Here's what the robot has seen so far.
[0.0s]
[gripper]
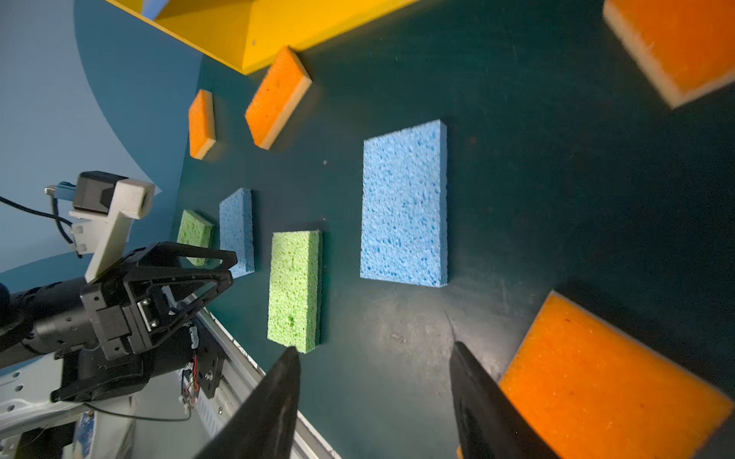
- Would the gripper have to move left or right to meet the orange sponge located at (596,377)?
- right
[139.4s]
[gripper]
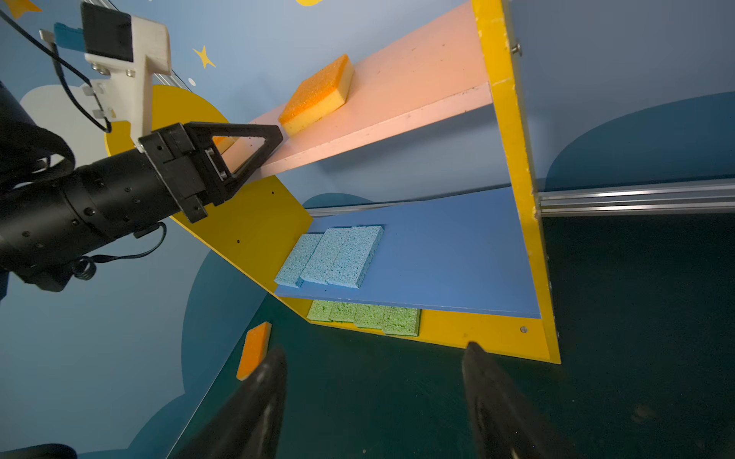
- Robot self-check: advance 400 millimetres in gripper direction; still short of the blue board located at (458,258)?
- no
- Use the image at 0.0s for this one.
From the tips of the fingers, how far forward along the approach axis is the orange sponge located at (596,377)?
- 18 millimetres
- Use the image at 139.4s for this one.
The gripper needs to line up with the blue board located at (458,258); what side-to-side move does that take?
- right by 135 millimetres
